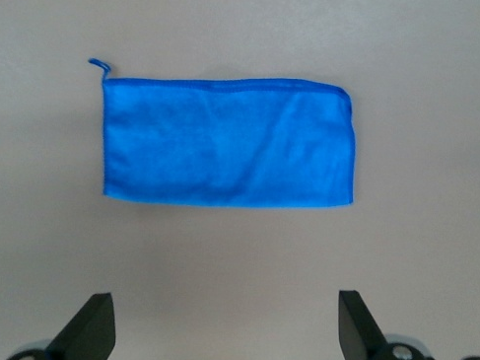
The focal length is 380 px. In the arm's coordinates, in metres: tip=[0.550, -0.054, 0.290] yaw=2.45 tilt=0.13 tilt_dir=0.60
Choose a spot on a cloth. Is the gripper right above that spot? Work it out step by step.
Cloth: pixel (245, 142)
Where the gripper would land: (248, 151)
Offset right in the picture ≈ -0.003 m
Offset up in the picture ≈ 0.011 m
Picture right, in the arm's axes = (cos(yaw), sin(yaw)) = (cos(2.45), sin(2.45)) = (-0.770, 0.638)
Picture up, in the arm's axes = (-sin(yaw), cos(yaw)) = (-0.638, -0.770)
Move = offset right * picture right + offset up * picture up = -0.003 * (-0.770, 0.638) + 0.011 * (-0.638, -0.770) = (-0.005, -0.010) m
New position = tip + move = (0.550, -0.054) + (-0.005, -0.010) = (0.545, -0.064) m
Length of the move = sqrt((-0.005)^2 + (-0.010)^2) = 0.011 m
Lined up (within 0.02 m)? 0.011 < 0.02, so yes
